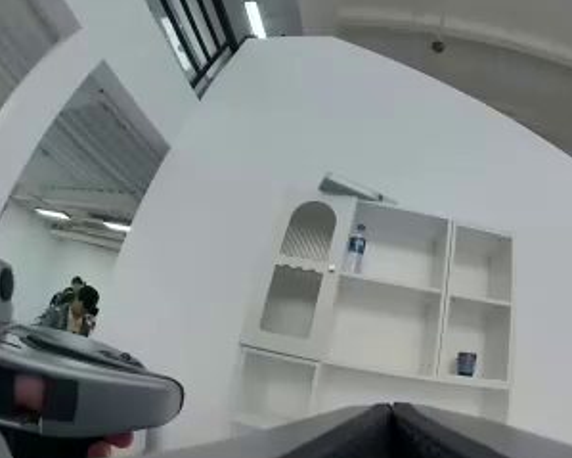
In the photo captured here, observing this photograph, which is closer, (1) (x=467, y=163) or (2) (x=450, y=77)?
(1) (x=467, y=163)

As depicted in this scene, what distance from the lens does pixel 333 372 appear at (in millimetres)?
1140

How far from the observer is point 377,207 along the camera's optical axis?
1143mm

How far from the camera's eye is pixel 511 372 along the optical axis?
0.72m

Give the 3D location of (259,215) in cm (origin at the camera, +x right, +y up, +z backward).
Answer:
(-14.2, 7.1, -160.0)

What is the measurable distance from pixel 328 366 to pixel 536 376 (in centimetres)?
95.2

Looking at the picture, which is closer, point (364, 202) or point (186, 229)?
point (364, 202)

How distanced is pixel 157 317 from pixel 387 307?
1.17m

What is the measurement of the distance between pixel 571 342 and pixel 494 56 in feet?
15.92

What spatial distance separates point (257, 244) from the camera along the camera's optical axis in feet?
4.99

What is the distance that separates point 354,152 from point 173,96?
4.649ft

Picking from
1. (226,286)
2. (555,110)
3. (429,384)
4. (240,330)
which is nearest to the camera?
(429,384)

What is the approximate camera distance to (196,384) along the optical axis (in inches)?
50.82

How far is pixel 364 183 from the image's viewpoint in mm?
1505

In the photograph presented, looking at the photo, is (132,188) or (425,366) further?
(132,188)

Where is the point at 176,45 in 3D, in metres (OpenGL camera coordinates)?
(-0.965, 1.469, -2.298)

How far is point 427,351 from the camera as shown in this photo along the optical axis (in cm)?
93.1

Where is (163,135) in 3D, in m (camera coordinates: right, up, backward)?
(-0.889, 0.660, -2.133)

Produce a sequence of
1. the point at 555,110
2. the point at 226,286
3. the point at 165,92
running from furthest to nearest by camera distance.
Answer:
1. the point at 555,110
2. the point at 165,92
3. the point at 226,286

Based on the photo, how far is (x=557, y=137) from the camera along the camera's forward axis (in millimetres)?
3682

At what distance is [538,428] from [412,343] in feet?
2.34

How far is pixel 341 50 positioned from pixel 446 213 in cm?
171.3

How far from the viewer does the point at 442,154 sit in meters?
1.47
